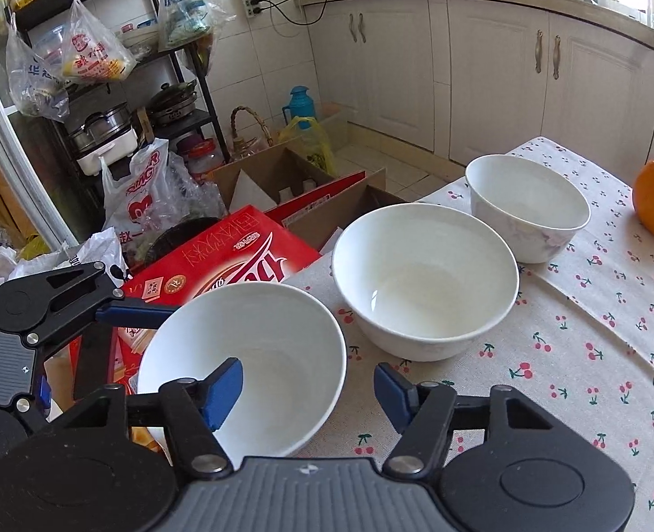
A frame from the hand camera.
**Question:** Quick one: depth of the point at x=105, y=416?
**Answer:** approximately 7.0 centimetres

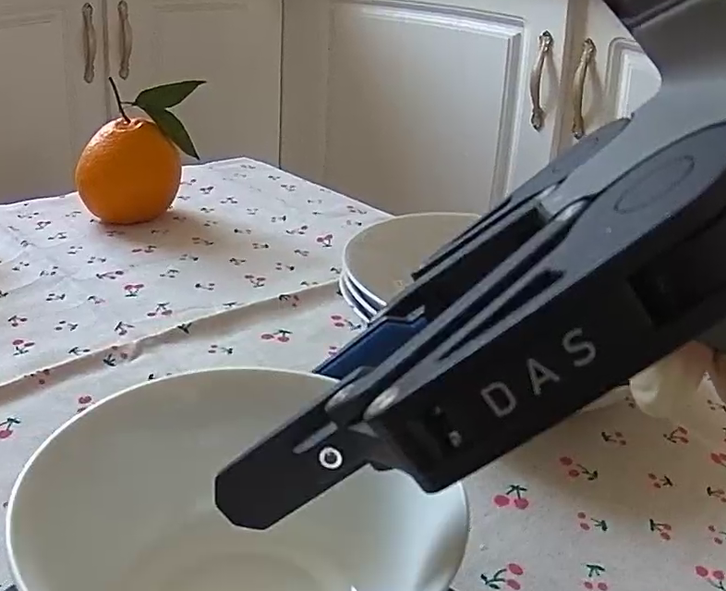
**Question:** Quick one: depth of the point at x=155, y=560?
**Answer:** approximately 16.6 centimetres

